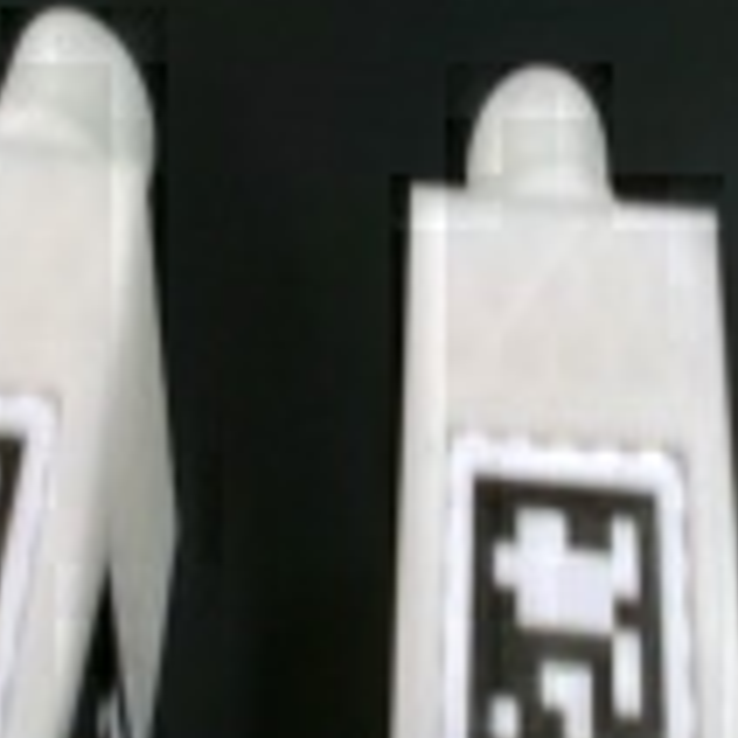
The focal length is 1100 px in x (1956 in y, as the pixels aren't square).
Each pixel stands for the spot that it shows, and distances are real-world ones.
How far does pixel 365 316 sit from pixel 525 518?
5.5 centimetres

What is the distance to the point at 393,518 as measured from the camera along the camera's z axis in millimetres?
152

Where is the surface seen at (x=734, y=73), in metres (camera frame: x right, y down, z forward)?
(0.060, -0.027, 0.178)

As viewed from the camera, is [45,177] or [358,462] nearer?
[45,177]

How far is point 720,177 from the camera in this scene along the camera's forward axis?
0.561 feet

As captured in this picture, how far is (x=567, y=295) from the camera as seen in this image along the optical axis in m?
0.122

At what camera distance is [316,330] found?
16.3 cm

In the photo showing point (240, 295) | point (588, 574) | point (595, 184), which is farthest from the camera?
point (240, 295)

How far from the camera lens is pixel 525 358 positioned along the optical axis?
119 mm

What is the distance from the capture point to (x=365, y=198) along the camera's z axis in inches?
6.71

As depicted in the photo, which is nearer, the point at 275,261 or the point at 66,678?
the point at 66,678

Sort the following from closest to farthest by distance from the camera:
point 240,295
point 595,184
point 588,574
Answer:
point 588,574, point 595,184, point 240,295

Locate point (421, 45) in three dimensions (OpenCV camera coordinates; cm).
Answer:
(0.9, -3.0, 18.1)

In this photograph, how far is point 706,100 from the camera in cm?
17.6

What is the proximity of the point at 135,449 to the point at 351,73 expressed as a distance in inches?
2.51

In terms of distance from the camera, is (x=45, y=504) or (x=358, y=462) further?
(x=358, y=462)

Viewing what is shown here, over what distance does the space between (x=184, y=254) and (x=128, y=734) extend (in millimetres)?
49

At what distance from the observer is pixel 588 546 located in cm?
11.2

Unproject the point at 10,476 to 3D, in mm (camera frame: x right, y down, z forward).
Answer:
(-36, 6, 116)

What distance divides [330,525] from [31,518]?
48 mm

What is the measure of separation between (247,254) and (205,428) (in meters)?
0.018

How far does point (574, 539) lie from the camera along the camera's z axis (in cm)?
11.2
